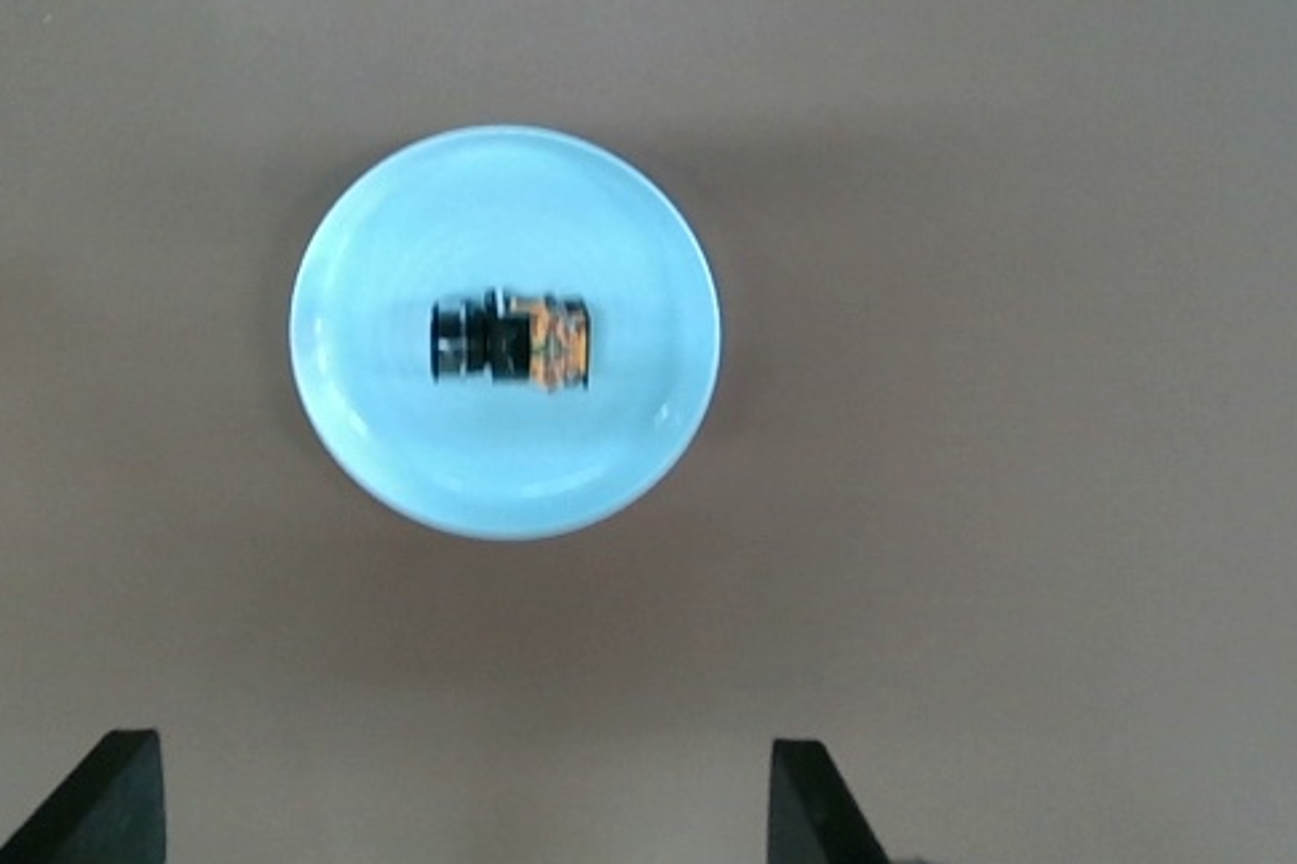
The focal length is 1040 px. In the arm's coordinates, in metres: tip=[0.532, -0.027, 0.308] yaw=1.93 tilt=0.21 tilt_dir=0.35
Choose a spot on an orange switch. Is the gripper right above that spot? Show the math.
Orange switch: at (517, 343)
Where the gripper would land: (512, 306)
Offset right in the picture: about 0.002 m
Offset up in the picture: about -0.014 m
Picture right, in the arm's axes = (cos(yaw), sin(yaw)) = (cos(1.93), sin(1.93)) = (-0.352, 0.936)
Picture up, in the arm's axes = (-sin(yaw), cos(yaw)) = (-0.936, -0.352)
Move = offset right * picture right + offset up * picture up = 0.002 * (-0.352, 0.936) + (-0.014) * (-0.936, -0.352) = (0.012, 0.007) m
Target = tip + move = (0.532, -0.027) + (0.012, 0.007) = (0.544, -0.020) m
Distance to move = sqrt(0.012^2 + 0.007^2) = 0.014 m
Lined up (within 0.02 m)? 0.014 < 0.02, so yes
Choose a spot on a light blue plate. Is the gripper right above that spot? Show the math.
Light blue plate: at (378, 252)
Where the gripper would land: (512, 306)
Offset right in the picture: about -0.058 m
Offset up in the picture: about 0.020 m
Picture right, in the arm's axes = (cos(yaw), sin(yaw)) = (cos(1.93), sin(1.93)) = (-0.352, 0.936)
Picture up, in the arm's axes = (-sin(yaw), cos(yaw)) = (-0.936, -0.352)
Move = offset right * picture right + offset up * picture up = -0.058 * (-0.352, 0.936) + 0.020 * (-0.936, -0.352) = (0.002, -0.061) m
Target = tip + move = (0.532, -0.027) + (0.002, -0.061) = (0.534, -0.088) m
Distance to move = sqrt(0.002^2 + (-0.061)^2) = 0.061 m
Lined up (within 0.02 m)? 0.061 >= 0.02, so no
